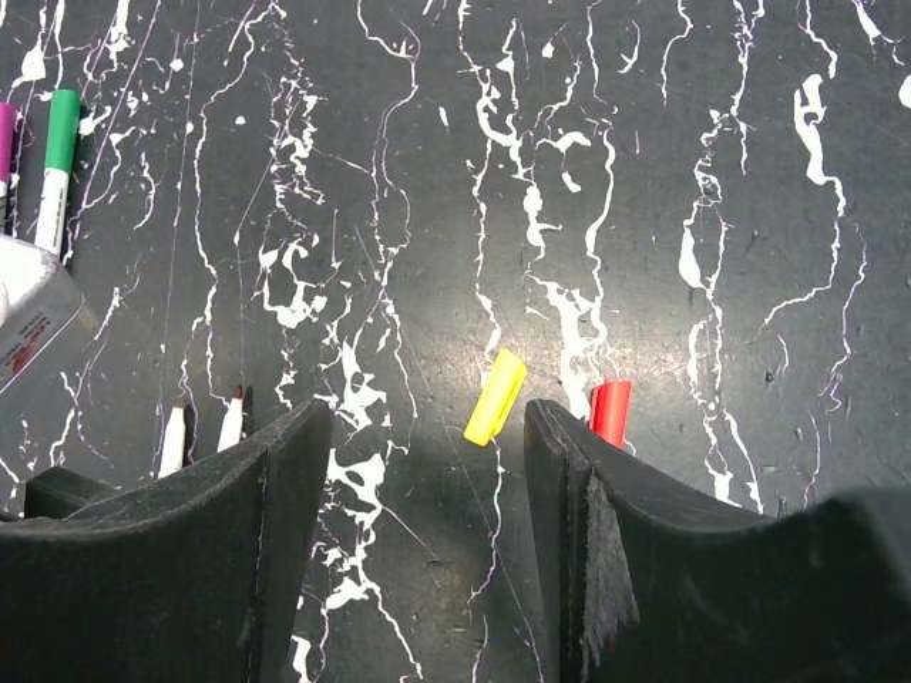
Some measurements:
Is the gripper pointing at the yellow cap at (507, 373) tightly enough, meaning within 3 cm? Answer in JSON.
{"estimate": false}
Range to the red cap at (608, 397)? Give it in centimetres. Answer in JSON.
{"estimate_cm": 23.4}
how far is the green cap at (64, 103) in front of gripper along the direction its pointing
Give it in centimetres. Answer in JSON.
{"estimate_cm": 19.1}
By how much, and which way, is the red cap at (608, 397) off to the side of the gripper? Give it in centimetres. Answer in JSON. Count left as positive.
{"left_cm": -7.2}
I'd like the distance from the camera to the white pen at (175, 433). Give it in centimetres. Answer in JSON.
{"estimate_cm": 25.5}
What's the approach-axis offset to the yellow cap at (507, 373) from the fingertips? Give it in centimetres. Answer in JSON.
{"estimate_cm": 6.1}
